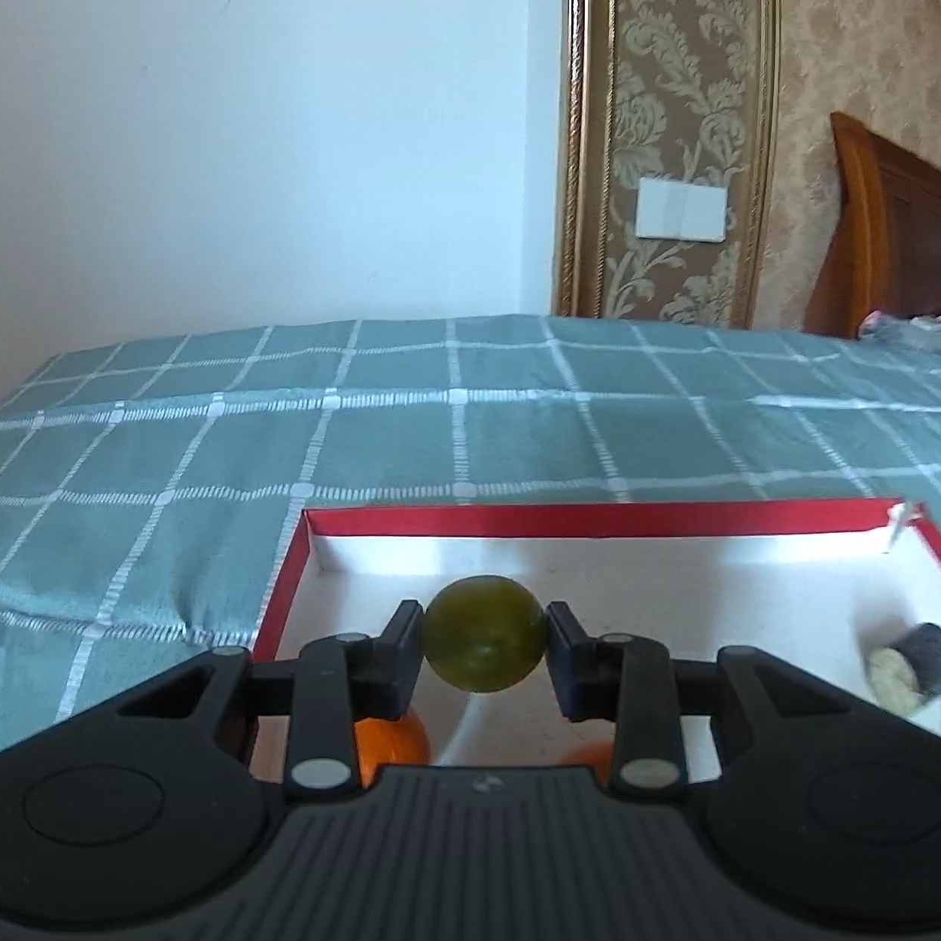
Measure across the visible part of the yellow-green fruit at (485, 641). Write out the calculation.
Actual size ≈ 2.9 cm
Endpoints: (475, 576), (494, 691)
Apparent size = √((494 − 475)² + (691 − 576)²) = 117 px
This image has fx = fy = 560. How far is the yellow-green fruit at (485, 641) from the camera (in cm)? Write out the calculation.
Distance from the camera = focal length × actual size / apparent size = 560 × 2.9 / 117 = 13.9 cm
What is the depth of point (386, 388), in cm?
41.4
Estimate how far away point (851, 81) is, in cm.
75.6
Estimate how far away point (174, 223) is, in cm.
60.6
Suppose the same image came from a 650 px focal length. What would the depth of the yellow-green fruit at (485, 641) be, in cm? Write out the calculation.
Distance from the camera = focal length × actual size / apparent size = 650 × 2.9 / 117 = 16.1 cm
